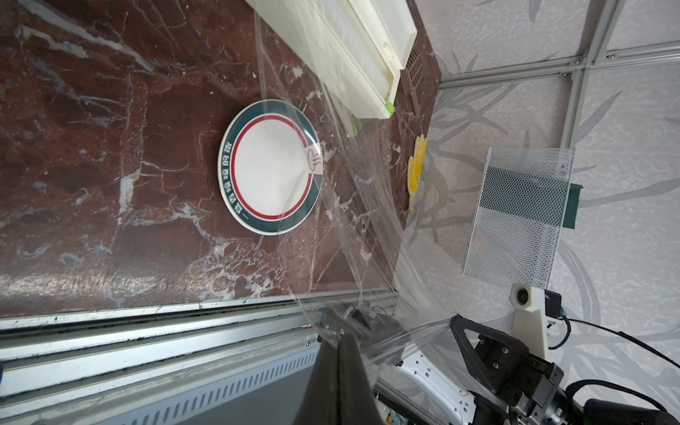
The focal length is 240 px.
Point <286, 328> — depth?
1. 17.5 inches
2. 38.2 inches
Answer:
1.
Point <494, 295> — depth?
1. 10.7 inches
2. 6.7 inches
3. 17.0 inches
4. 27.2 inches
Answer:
4.
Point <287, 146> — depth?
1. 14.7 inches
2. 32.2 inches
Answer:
1.
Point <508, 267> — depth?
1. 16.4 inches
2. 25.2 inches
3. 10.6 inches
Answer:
2.
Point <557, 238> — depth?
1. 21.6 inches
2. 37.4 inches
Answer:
1.
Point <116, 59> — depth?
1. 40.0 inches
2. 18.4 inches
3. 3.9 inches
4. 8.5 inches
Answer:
4.
